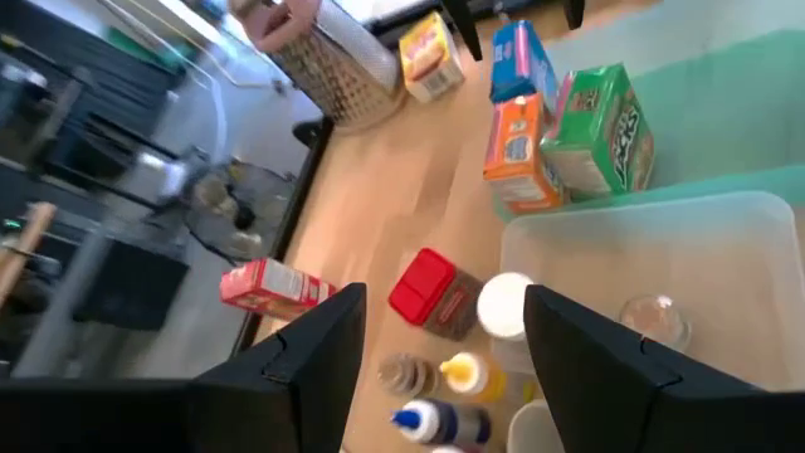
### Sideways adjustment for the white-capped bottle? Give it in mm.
55 right

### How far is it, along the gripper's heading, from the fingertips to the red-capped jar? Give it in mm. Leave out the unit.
222

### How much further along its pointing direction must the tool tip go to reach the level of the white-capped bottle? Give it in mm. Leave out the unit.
148

